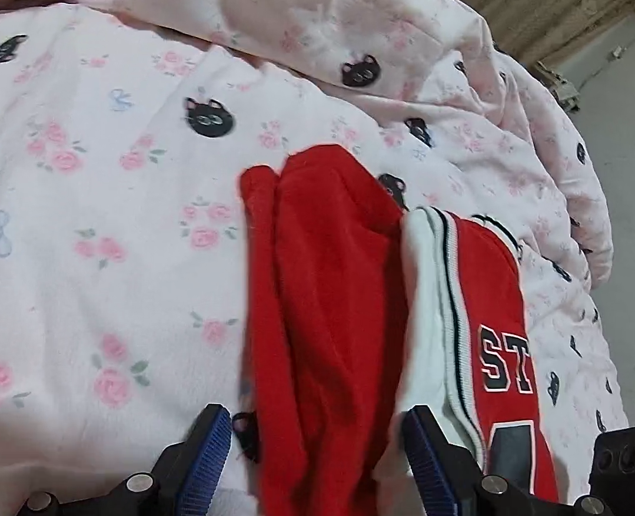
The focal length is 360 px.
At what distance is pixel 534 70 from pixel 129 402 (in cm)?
224.2

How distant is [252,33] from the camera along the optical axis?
0.203m

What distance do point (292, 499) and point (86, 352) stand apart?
78mm

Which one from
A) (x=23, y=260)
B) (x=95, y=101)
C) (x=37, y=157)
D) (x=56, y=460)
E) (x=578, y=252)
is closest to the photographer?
(x=56, y=460)

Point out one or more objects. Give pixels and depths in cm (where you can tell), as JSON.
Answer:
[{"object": "matching duvet", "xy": [312, 0]}, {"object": "bed sheet", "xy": [47, 247], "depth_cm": 9.7}, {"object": "red jersey", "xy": [323, 336], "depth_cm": 12.2}]

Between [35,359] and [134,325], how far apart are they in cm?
3.4

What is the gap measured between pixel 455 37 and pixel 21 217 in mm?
328

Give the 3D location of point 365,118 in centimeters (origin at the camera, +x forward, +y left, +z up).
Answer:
(25.1, -3.4, 10.3)

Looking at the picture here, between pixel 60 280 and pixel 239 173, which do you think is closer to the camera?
pixel 60 280

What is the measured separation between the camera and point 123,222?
4.79 inches

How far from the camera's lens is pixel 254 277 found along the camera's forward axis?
137mm

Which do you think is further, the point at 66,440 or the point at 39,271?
the point at 39,271

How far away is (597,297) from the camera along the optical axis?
1.130 metres

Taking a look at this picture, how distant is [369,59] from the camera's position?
24.1 cm

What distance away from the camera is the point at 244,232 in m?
0.154

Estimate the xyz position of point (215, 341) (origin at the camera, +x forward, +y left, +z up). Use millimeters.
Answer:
(114, 34, -27)

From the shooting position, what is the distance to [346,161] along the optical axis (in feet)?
0.568

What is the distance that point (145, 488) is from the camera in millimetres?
62
